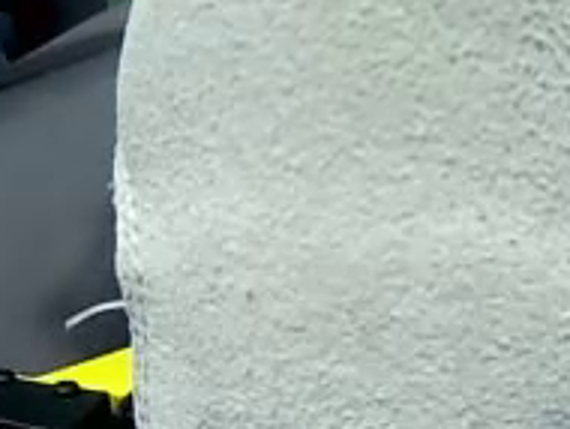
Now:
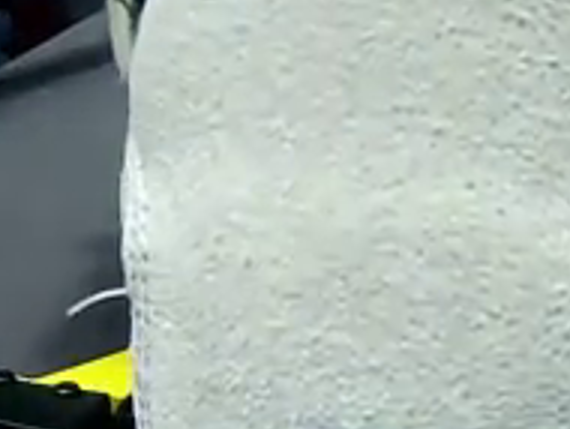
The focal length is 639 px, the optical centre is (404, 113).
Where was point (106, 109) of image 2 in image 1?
[100, 110]
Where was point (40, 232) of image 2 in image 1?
[40, 232]
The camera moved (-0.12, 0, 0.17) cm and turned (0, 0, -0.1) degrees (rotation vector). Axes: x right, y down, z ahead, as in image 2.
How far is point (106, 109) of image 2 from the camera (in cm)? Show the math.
Same point in image 1: (100, 110)
Lens distortion: too large to triangulate
Depth ≈ 37.7 cm
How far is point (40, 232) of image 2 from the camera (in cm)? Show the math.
Same point in image 1: (40, 232)
Lens distortion: too large to triangulate
Depth ≈ 23.2 cm
